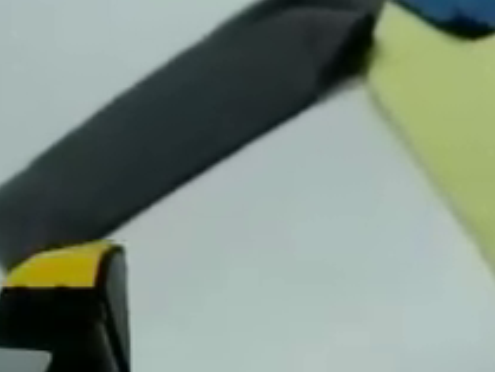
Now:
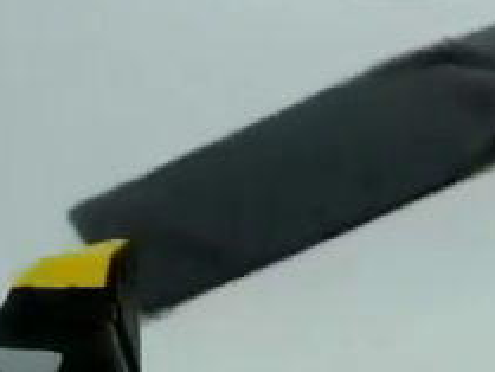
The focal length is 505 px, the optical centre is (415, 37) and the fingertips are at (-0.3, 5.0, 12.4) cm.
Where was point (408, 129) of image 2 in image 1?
[248, 75]
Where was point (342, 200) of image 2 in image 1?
[185, 154]
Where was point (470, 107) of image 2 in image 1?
[303, 44]
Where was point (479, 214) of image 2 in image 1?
[311, 149]
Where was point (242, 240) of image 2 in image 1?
[103, 204]
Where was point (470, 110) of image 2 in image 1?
[303, 47]
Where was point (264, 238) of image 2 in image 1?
[120, 202]
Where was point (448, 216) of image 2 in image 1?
[278, 151]
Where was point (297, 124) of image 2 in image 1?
[151, 90]
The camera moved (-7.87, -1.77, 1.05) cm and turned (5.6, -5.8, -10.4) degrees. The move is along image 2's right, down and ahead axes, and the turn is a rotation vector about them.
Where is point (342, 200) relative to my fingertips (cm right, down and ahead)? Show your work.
Match in image 1: (185, 154)
Lens distortion: too large to triangulate
Depth ≈ 25.9 cm
Right of the camera ≈ -3.9 cm
Down from the camera ≈ 8.7 cm
Offset = (right, down, depth) - fingertips = (-3.9, 8.7, 25.9) - (-0.3, 5.0, 12.4) = (-3.6, 3.7, 13.5) cm
Between the fingers? no
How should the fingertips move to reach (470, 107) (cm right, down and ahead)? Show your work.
Match in image 1: (303, 44)
Lens distortion: small
Corrected for the turn = (303, 44) rotated by (-5.6, 5.8, 10.4) degrees = (351, 77)
Shift in x = 351 - 470 = -119 px
Pixels from centre = 351 - 415 = -64 px
Depth = (focal length · move right - pixels from centre · move ahead) / shift = (505 · (-7.87) - (-64) · 1.05) / (-119) = (-3974.35 - (-67.2)) / (-119) = -3907.15 / (-119) = 32.8 cm
Right of the camera = (x - centre x) · depth / focal length = (470 - 415) · 32.8 / 505 = 3.6 cm
Down from the camera = (y - centre y) · depth / focal length = (107 - 37) · 32.8 / 505 = 4.5 cm
Offset = (right, down, depth) - fingertips = (3.6, 4.5, 32.8) - (-0.3, 5.0, 12.4) = (3.9, -0.5, 20.4) cm
Between the fingers? no
